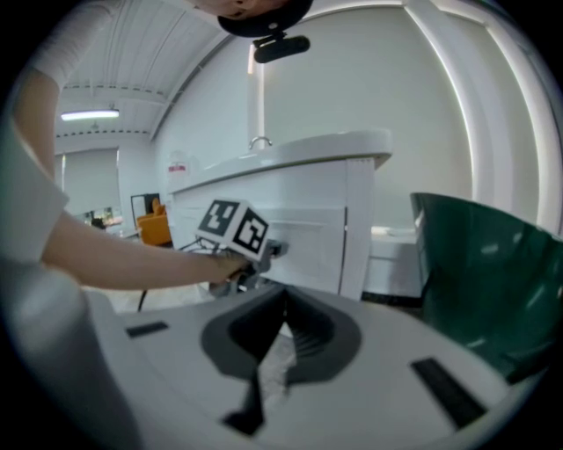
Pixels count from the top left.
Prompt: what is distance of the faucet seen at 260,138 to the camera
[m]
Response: 0.703 metres.

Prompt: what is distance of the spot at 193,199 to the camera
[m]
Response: 0.510 metres.

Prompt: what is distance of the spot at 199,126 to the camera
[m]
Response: 1.141 metres.

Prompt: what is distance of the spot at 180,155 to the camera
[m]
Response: 1.201 metres.

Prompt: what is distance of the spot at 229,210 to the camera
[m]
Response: 0.163 metres.

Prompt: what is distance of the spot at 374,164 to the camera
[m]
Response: 0.203 metres.

